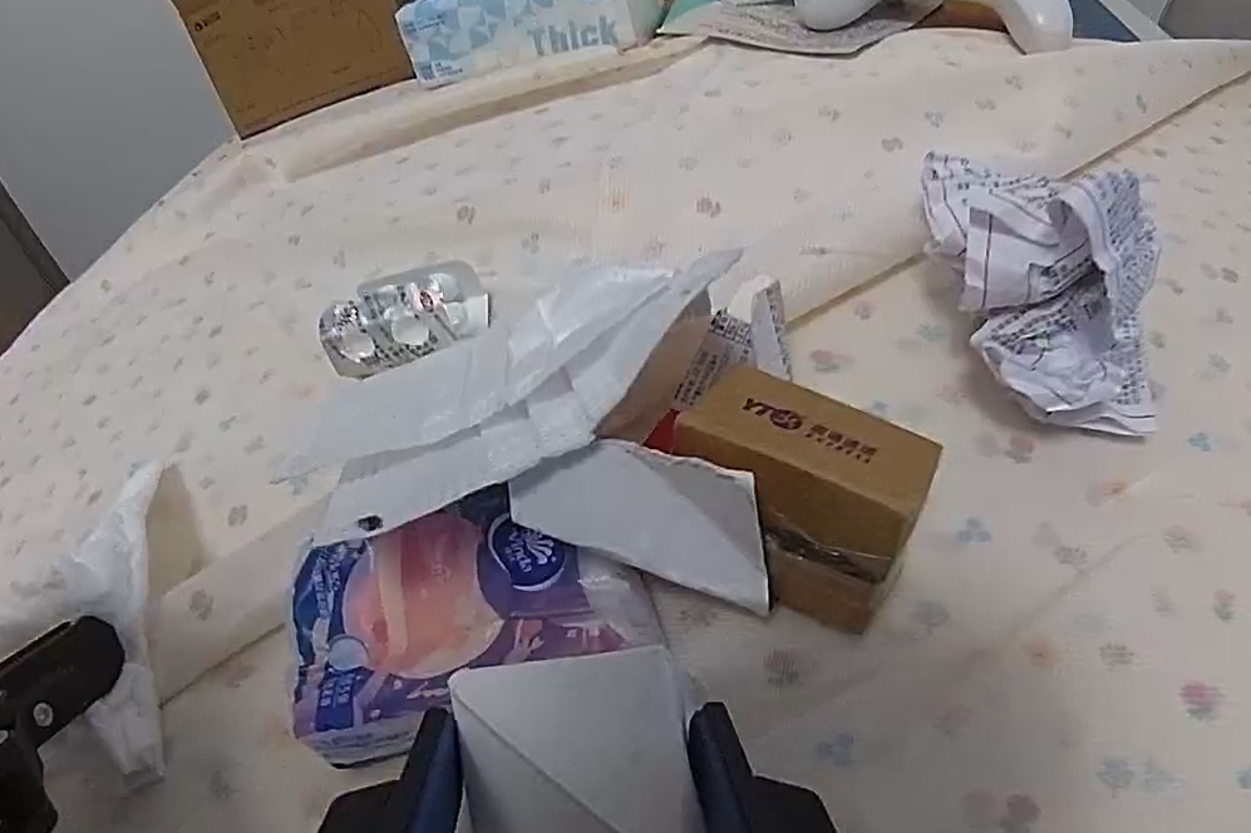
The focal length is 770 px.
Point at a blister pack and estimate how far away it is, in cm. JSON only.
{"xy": [403, 313], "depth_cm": 21.7}
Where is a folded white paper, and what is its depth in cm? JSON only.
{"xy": [571, 775], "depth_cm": 11.1}
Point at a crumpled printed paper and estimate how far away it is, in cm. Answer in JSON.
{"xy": [1052, 286], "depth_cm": 14.1}
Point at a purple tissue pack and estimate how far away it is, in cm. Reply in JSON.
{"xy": [443, 620], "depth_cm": 15.3}
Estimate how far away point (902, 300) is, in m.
0.198
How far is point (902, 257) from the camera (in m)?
0.203
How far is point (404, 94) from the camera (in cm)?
42.0
